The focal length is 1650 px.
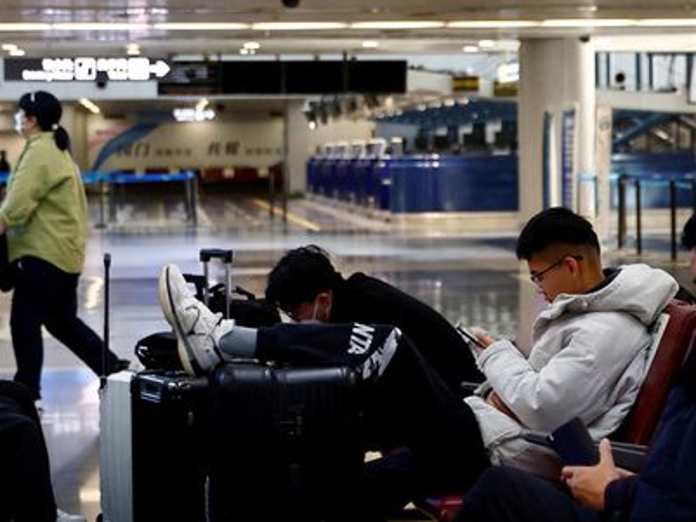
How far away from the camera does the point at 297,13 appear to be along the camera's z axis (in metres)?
21.8

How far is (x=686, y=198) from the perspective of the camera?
3259cm

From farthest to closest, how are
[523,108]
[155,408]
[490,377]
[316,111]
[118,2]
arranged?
[316,111], [523,108], [118,2], [155,408], [490,377]

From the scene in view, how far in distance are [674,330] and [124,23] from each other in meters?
20.0

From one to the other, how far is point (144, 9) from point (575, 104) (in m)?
6.94

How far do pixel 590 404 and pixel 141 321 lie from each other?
9.12 meters

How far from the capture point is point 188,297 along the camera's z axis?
4696mm

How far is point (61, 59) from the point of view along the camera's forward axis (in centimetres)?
2920

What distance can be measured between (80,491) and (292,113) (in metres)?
51.7

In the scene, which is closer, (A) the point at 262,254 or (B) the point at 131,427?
(B) the point at 131,427

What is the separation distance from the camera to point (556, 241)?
430cm

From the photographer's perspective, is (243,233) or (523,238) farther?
(243,233)

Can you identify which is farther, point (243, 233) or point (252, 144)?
point (252, 144)

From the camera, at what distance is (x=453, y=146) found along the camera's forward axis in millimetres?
51243

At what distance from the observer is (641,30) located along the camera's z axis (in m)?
24.5

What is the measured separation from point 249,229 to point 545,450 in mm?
25300

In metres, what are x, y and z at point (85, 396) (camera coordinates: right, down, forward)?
(-1.50, 0.78, 9.59)

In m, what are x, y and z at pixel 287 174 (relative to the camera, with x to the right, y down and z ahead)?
(-2.05, -2.95, 56.26)

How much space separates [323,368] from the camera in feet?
14.3

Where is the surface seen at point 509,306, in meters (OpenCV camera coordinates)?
(1.38, 0.39, 14.09)

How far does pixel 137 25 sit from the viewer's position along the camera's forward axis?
23756 mm

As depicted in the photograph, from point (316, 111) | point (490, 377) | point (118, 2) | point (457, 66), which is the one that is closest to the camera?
point (490, 377)

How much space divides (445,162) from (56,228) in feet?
79.8
